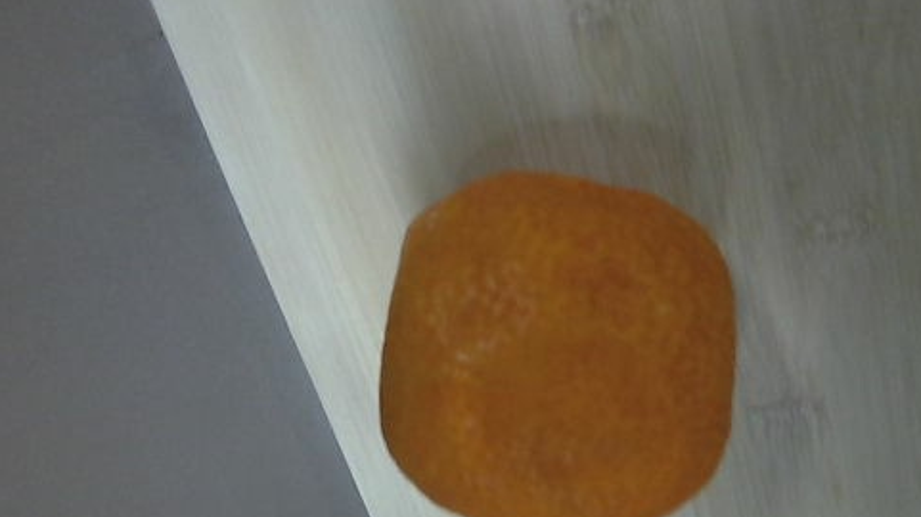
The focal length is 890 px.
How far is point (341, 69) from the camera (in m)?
0.207
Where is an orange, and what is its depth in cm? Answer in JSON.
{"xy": [558, 359], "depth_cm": 15.0}
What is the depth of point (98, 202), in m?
0.242
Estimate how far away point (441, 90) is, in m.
0.206
